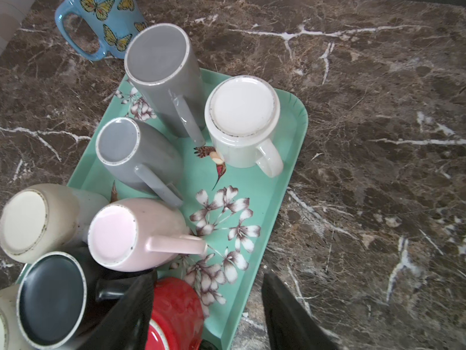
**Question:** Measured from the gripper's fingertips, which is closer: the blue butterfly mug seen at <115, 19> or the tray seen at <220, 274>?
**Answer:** tray

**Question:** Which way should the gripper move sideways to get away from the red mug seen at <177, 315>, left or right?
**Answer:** right

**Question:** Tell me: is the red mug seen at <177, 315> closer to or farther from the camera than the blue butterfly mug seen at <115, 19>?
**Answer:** closer

